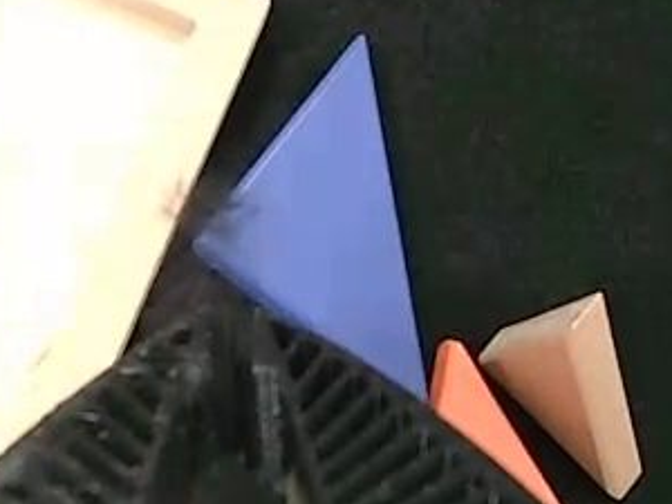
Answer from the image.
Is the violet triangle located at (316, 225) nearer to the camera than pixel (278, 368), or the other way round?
pixel (278, 368)

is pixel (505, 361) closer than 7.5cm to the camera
No.

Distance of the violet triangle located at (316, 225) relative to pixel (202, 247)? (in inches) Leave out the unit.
0.7

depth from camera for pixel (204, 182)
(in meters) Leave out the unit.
0.174

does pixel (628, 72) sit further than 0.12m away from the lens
Yes.

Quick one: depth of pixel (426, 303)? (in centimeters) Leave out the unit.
17.9

